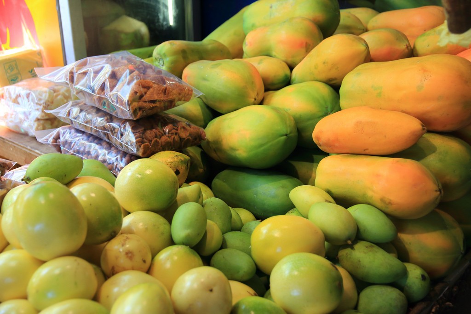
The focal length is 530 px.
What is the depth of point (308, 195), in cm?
79.3
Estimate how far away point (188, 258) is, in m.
0.66
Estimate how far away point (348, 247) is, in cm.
72.5
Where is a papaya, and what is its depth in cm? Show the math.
Location: (380, 184)
Edge pixels: (316, 171), (441, 195)
Size in the image = sqrt((441 - 316)^2 + (195 - 171)^2) = 127 px
Physical size: about 18.9 cm
Distance = focal length * physical size / size in the image = 530 * 18.9 / 127 = 78.9 cm
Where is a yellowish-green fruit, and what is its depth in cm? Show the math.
Location: (49, 220)
Edge pixels: (28, 188), (70, 253)
Size in the image = sqrt((70 - 28)^2 + (253 - 188)^2) = 77 px
Physical size: about 8.6 cm
Distance = focal length * physical size / size in the image = 530 * 8.6 / 77 = 59.2 cm
